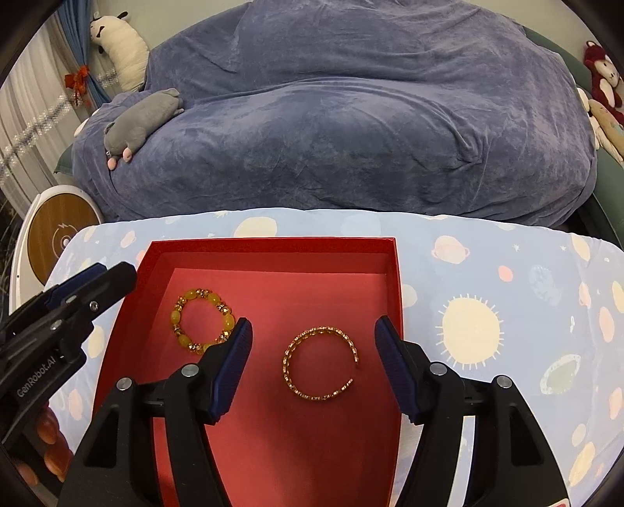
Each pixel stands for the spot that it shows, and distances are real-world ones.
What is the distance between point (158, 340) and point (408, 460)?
0.813ft

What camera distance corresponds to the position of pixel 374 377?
0.527 feet

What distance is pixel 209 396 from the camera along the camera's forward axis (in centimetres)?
6.6

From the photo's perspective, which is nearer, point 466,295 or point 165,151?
point 466,295

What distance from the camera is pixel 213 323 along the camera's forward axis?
20.6 cm

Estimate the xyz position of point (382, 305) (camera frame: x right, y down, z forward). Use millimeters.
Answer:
(57, 36, 192)

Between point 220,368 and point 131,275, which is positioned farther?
point 131,275

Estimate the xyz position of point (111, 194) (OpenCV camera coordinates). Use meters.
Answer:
(-0.880, -0.299, 0.747)

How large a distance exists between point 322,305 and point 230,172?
609 mm

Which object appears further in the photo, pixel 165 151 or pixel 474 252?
pixel 165 151

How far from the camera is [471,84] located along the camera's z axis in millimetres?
562

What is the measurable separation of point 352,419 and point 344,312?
0.087 metres

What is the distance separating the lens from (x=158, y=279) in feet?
0.738

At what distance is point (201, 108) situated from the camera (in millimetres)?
816

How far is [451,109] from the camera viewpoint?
20.19 inches

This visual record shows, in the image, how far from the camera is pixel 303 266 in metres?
0.213

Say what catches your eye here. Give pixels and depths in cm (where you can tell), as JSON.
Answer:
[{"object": "gold open bangle", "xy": [321, 363]}, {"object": "red box", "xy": [273, 249], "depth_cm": 20.1}]

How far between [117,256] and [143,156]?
0.636m
